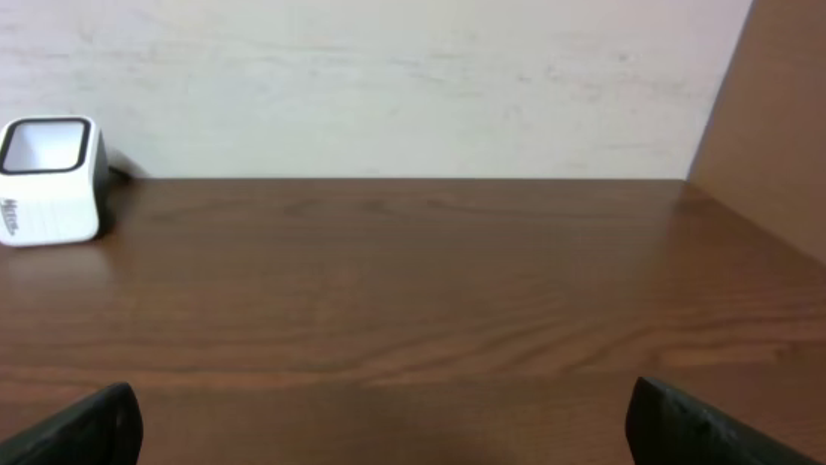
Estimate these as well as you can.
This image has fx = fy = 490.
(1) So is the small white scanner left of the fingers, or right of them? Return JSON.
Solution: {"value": "left"}
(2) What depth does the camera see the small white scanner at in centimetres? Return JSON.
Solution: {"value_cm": 42.2}
